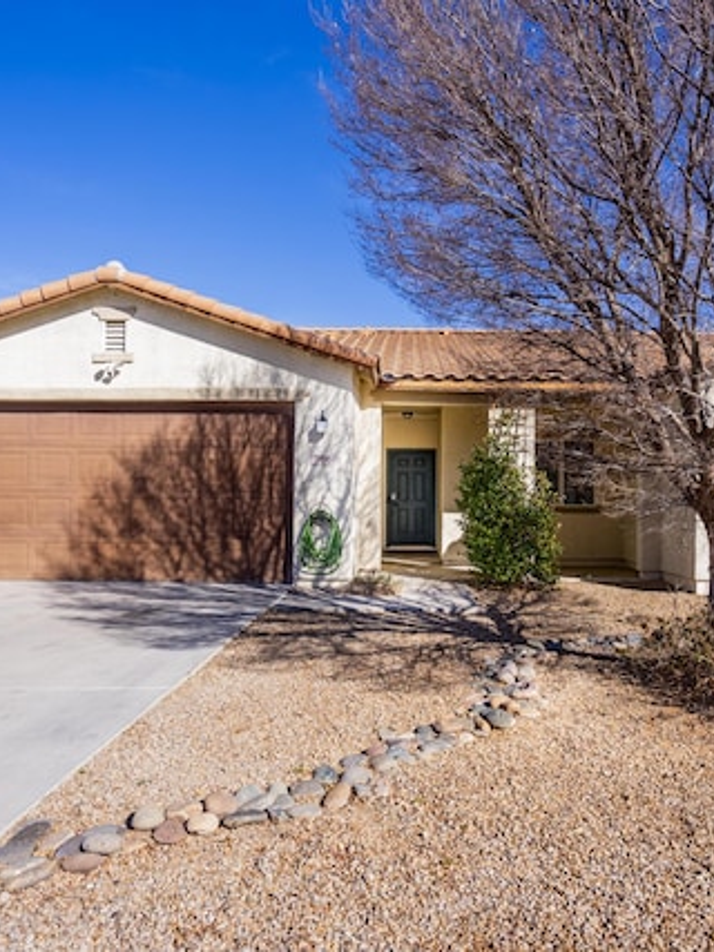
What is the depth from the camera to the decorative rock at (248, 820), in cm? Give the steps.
Edge pixels: (221, 823), (269, 815)
Actual size across the line of sight ≈ 23.0 cm
Size in the image = √((269 - 221)² + (823 - 815)²) = 49 px
Focal length ≈ 700 px
Distance = focal length · actual size / size in the image = 700 · 23.0 / 49 = 328.6 cm
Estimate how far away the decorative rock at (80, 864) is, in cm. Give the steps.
Edge pixels: (59, 861), (105, 861)
Actual size across the line of sight ≈ 19.5 cm
Size in the image = 105 - 59 = 46 px
Distance = focal length · actual size / size in the image = 700 · 19.5 / 46 = 296.7 cm
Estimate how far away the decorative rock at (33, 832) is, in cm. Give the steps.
Edge pixels: (8, 842), (52, 824)
Actual size across the line of sight ≈ 21.6 cm
Size in the image = √((52 - 8)² + (842 - 824)²) = 48 px
Distance = focal length · actual size / size in the image = 700 · 21.6 / 48 = 315.0 cm
